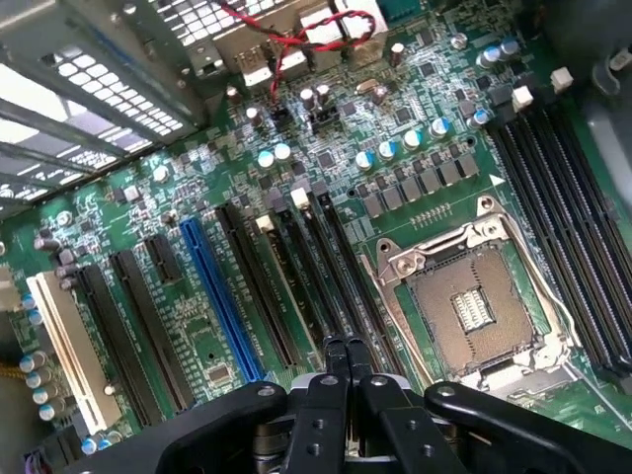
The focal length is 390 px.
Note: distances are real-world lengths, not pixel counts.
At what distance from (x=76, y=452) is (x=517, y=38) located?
314 millimetres

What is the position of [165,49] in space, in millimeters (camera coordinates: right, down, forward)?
(-63, -80, 161)

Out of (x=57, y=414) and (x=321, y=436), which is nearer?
(x=321, y=436)

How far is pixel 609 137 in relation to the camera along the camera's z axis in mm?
191

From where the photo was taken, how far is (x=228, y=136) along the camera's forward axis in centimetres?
20.5

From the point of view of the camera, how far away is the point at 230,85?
0.201 m

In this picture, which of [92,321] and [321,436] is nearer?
[321,436]

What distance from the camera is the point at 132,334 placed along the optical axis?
207 millimetres

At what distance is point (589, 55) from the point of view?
0.583 feet

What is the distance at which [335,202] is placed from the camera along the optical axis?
202 mm

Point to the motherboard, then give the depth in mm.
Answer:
[394, 148], 191 mm

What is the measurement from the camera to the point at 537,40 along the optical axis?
0.646ft

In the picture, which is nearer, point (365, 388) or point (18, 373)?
point (365, 388)

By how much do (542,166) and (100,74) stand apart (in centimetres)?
19.5

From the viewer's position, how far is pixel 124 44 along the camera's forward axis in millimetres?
128

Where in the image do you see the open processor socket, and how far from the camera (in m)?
(473, 296), 0.198 m

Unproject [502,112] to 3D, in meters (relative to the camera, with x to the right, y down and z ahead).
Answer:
(0.087, -0.060, 0.179)

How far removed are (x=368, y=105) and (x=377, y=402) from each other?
15.1 centimetres

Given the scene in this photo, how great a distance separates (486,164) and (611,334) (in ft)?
0.346
